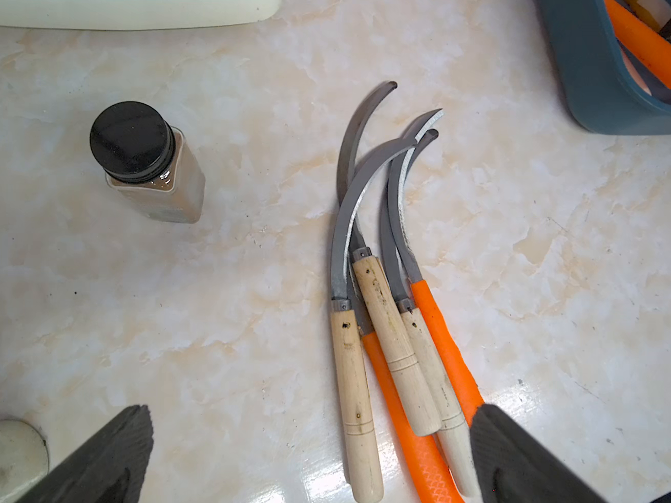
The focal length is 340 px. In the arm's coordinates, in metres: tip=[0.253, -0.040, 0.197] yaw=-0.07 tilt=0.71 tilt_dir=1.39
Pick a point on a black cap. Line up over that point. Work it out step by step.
Black cap: at (146, 162)
Where the gripper would land: (285, 358)
Error right in the image ≈ -0.082 m
Error up in the image ≈ 0.106 m
Image right, in the arm's axes = (cos(yaw), sin(yaw)) = (cos(-0.07), sin(-0.07)) = (0.998, -0.070)
Image up, in the arm's axes = (-sin(yaw), cos(yaw)) = (0.070, 0.998)
Move = error right × image right + error up × image up = -0.082 × (0.998, -0.070) + 0.106 × (0.070, 0.998) = (-0.074, 0.112) m
Goal = tip + move = (0.253, -0.040) + (-0.074, 0.112) = (0.179, 0.072) m
Distance to move = √((-0.074)² + 0.112²) = 0.134 m
Lined up before the move (within 0.02 m)? 0.134 ≥ 0.02, so no
